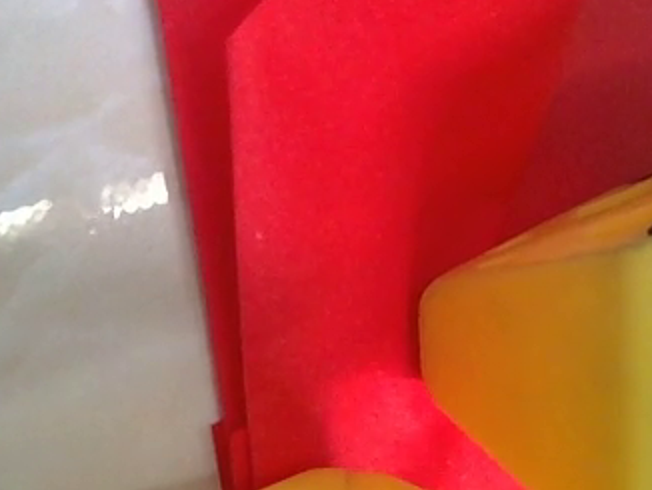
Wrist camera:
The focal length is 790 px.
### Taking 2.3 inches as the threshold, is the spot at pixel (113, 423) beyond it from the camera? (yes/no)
yes

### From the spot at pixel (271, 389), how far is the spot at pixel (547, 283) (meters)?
It's about 0.037 meters.

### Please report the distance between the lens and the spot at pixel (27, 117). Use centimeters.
Estimated at 7.7 centimeters.

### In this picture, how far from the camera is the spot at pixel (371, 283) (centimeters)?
It's 9.6 centimeters away.

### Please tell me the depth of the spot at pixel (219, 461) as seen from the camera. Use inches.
Somewhere near 3.5 inches.

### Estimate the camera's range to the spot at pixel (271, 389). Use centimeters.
It's roughly 9.0 centimeters from the lens.

